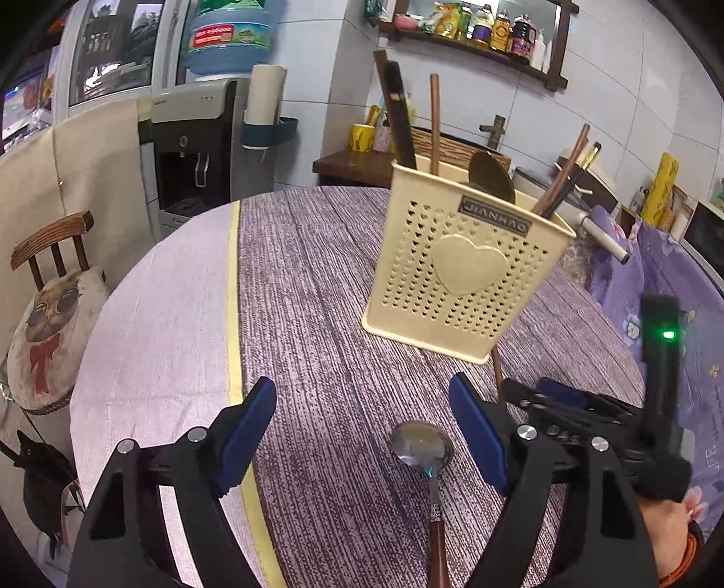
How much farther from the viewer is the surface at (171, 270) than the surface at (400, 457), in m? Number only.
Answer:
0.098
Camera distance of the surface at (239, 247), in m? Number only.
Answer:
0.321
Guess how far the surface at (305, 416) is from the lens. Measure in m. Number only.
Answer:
0.186
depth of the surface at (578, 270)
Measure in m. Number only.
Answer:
0.665
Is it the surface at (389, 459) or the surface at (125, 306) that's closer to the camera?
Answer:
surface at (389, 459)
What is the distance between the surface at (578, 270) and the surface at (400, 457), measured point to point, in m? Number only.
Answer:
0.837
